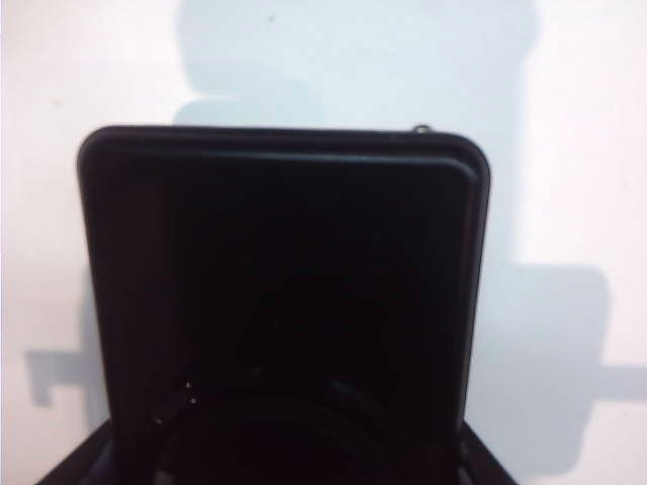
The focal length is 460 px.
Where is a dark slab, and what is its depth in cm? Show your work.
Position in the image: (284, 294)
Edges: (96, 305), (475, 305)
Apparent size = 475 - 96 = 379 px
True size: about 6.5 cm
Distance from the camera = focal length * true size / apparent size = 460 * 6.5 / 379 = 7.9 cm
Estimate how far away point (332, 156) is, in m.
0.070
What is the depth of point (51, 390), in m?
0.136
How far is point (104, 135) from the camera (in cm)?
7.3
